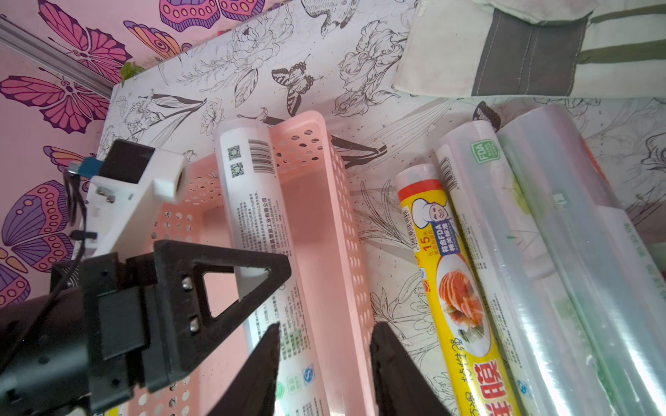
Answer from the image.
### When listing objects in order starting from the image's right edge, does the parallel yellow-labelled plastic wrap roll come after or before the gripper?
Before

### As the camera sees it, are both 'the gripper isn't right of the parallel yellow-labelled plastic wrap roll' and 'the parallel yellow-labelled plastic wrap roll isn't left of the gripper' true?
Yes

